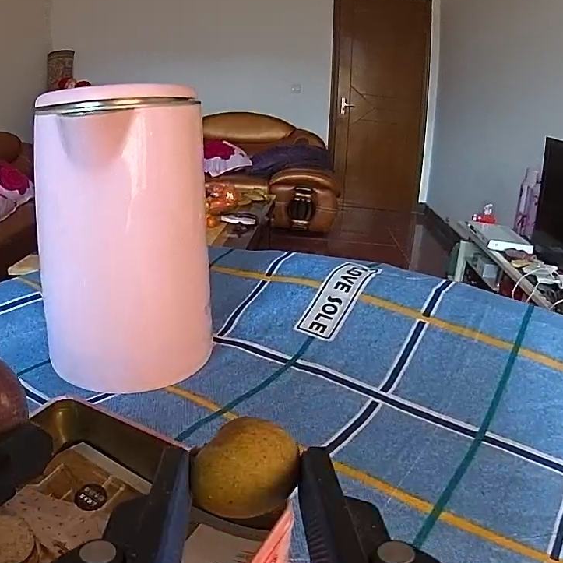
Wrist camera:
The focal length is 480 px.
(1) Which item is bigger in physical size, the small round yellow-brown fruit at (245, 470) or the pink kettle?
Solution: pink kettle
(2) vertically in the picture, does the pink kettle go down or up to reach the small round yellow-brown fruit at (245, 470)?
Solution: down
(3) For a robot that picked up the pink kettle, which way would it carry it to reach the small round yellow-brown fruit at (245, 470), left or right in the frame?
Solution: right
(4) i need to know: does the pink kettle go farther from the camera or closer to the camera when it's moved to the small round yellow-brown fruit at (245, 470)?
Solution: closer
